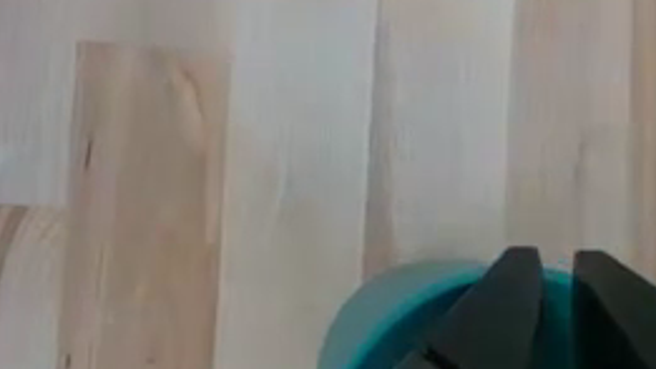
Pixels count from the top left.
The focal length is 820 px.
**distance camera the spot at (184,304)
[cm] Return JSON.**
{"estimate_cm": 25.5}

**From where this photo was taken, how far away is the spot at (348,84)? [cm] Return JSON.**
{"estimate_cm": 25.8}

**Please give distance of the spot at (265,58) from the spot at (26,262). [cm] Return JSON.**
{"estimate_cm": 8.8}

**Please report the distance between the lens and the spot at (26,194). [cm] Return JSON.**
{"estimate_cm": 25.0}

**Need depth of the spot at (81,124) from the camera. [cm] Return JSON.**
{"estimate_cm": 25.1}

